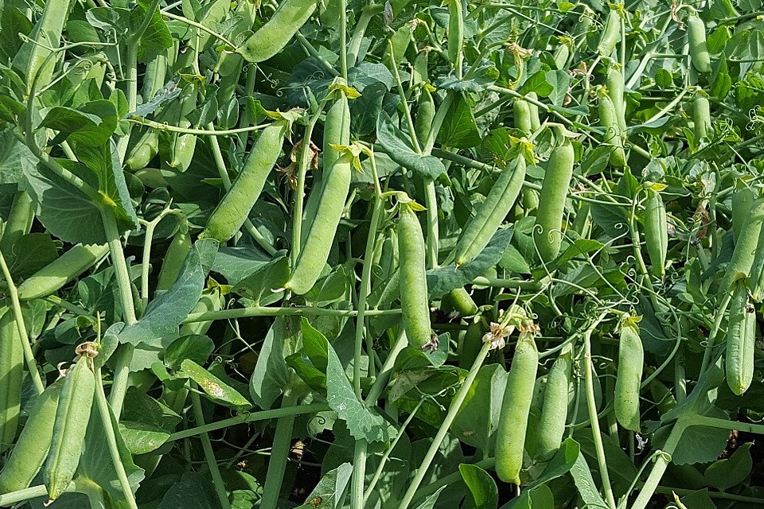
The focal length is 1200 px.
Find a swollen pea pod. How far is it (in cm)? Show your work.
Position in the image: (325, 200)
Opposite edges: (302, 293), (346, 95)
Apparent size = √((346 − 302)² + (293 − 95)²) = 203 px
Physical size ≈ 9.2 cm
Distance = focal length × physical size / apparent size = 1200 × 9.2 / 203 = 54.4 cm
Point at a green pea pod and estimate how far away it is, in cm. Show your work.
Position in the image: (516, 411)
Opposite edges: (505, 482), (528, 333)
Apparent size = √((528 − 505)² + (482 − 333)²) = 151 px
Physical size ≈ 6.5 cm
Distance = focal length × physical size / apparent size = 1200 × 6.5 / 151 = 51.7 cm
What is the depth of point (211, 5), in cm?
66.6
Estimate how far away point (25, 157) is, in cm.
54.3
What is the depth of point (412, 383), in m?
0.555
